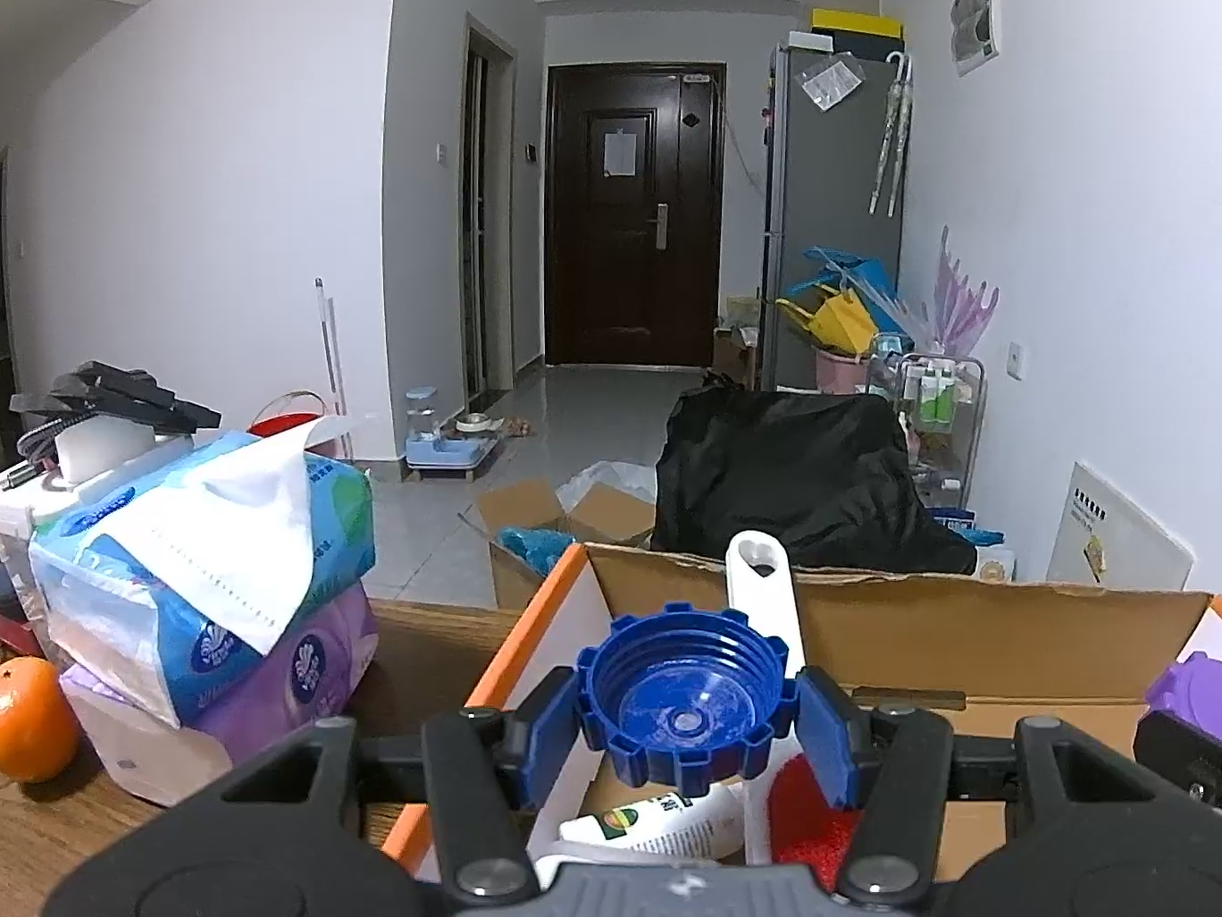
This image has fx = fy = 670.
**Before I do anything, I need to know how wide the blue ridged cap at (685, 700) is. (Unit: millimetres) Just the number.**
48

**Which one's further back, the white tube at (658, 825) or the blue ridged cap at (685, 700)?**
white tube

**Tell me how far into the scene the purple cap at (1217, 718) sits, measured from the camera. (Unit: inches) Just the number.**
5.3

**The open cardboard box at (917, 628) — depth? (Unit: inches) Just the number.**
11.5

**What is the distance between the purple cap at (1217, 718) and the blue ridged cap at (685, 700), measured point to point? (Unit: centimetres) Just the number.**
14.9

